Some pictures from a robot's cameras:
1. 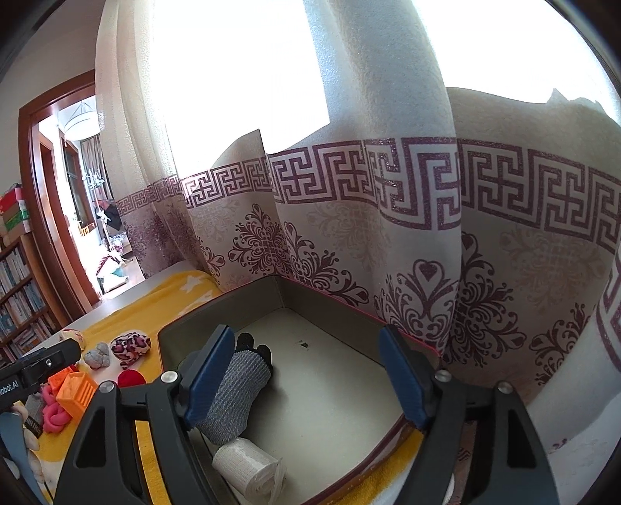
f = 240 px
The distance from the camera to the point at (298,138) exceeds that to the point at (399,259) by 0.035 m.
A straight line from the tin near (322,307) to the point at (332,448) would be 0.146 m long.
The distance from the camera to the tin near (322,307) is 0.253 m.
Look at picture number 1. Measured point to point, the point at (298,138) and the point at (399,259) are 0.127 m apart.
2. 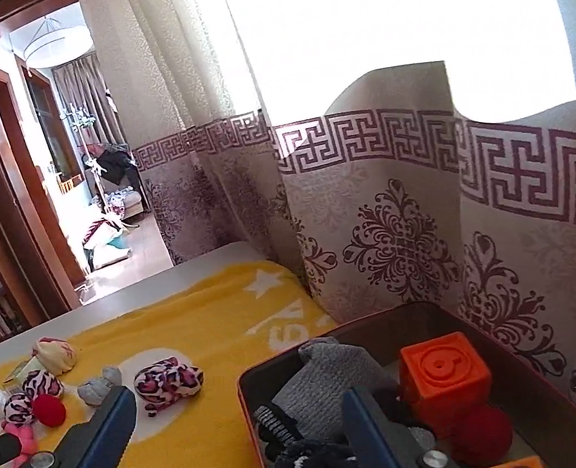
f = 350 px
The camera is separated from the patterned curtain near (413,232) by 0.334 m.
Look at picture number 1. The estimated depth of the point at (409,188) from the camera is 0.111 m.
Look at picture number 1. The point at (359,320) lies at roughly 0.210 m from the camera.
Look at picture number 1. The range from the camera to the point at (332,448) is 0.144 m.
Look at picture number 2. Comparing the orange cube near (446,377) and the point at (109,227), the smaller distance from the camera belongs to the orange cube near (446,377).
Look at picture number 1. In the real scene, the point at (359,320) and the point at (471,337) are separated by 0.110 m, point to point.
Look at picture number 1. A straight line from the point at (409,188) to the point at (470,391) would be 0.099 m long.
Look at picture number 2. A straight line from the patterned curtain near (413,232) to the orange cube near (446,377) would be 0.170 m long.
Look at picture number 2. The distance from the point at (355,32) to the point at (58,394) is 0.507 m.
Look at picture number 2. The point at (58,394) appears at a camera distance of 0.311 m.
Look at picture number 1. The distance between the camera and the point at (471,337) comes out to 0.172 m.
